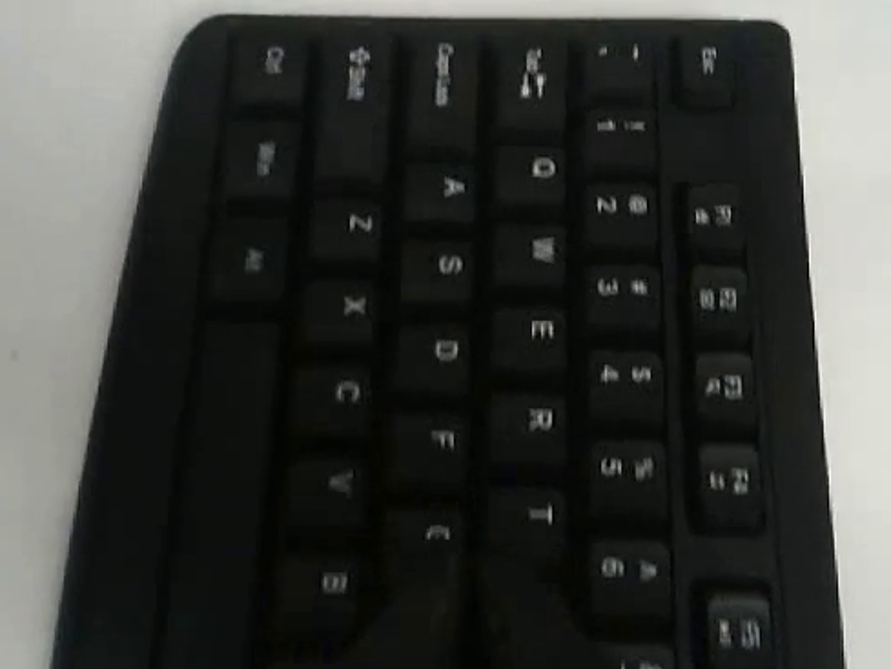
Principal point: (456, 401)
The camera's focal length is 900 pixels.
<question>Compute the position of the key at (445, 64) relative to the camera in meters. Axis convention: x right, y down, z forward.</question>
<answer>-0.003, -0.073, 0.196</answer>
